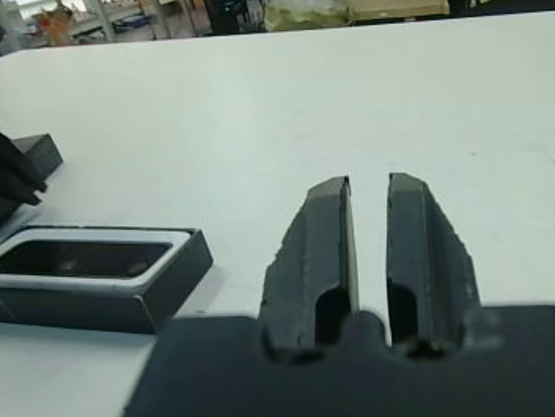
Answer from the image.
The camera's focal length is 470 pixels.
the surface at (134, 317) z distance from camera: 21.2 centimeters
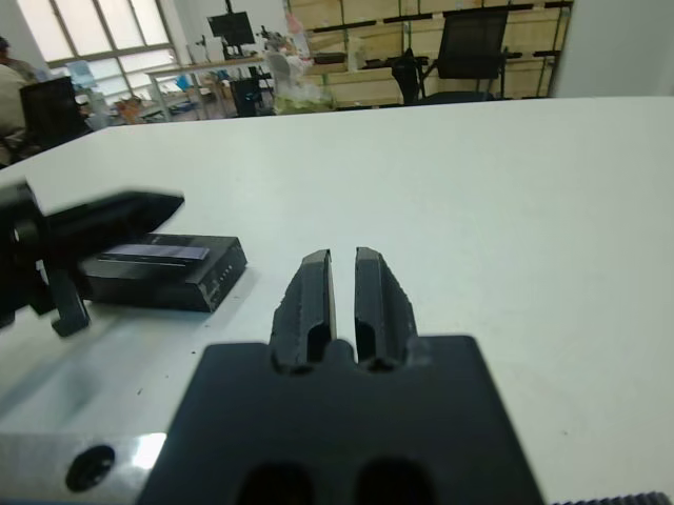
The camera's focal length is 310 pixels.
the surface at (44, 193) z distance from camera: 46.9 centimeters
